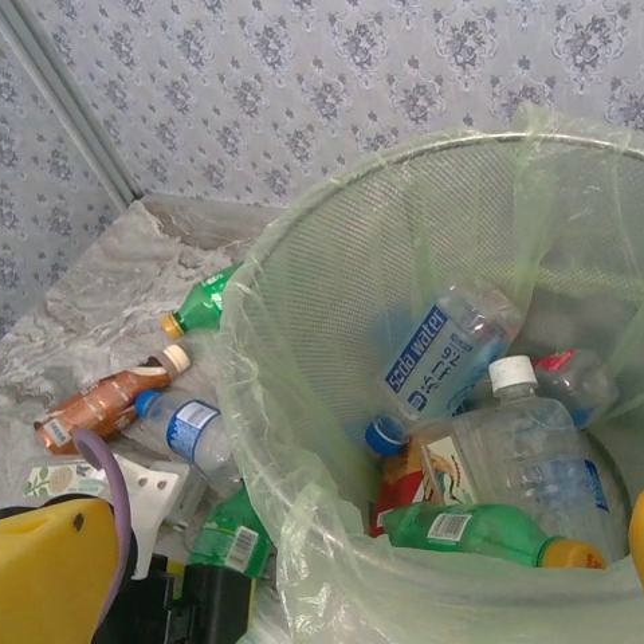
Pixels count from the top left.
Under 200 mm from my fingertips to the red-capped bottle at (566,380)? Write 1 for yes and 0 for no.
=> 0
From the camera, how far is the blue-labelled bottle at (447,354)? Answer in mm.
=> 367 mm
does the gripper's pointing line pass within 50 mm of the blue-labelled bottle at (447,354)
Write 1 for yes and 0 for no.
=> 0
